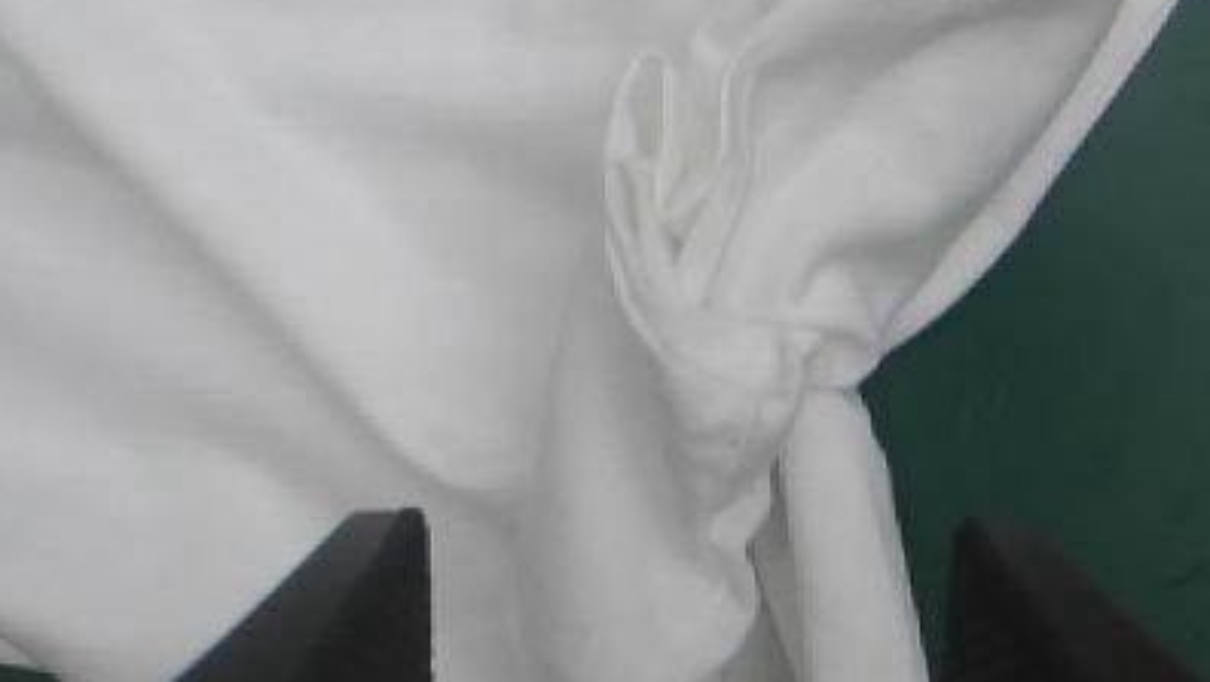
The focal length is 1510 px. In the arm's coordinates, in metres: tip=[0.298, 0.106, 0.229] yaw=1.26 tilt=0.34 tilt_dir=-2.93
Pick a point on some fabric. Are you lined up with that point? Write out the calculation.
Fabric: pixel (328, 38)
Spot straight below the gripper: (812, 368)
Gap right in the image ≈ -0.088 m
Gap up in the image ≈ 0.055 m
Image right, in the arm's axes = (cos(yaw), sin(yaw)) = (cos(1.26), sin(1.26)) = (0.306, 0.952)
Image up, in the arm's axes = (-sin(yaw), cos(yaw)) = (-0.952, 0.306)
Move = gap right × image right + gap up × image up = -0.088 × (0.306, 0.952) + 0.055 × (-0.952, 0.306) = (-0.079, -0.067) m
Goal = tip + move = (0.298, 0.106) + (-0.079, -0.067) = (0.219, 0.039) m
Distance to move = √((-0.079)² + (-0.067)²) = 0.104 m
Lined up (within 0.02 m)? 0.104 ≥ 0.02, so no
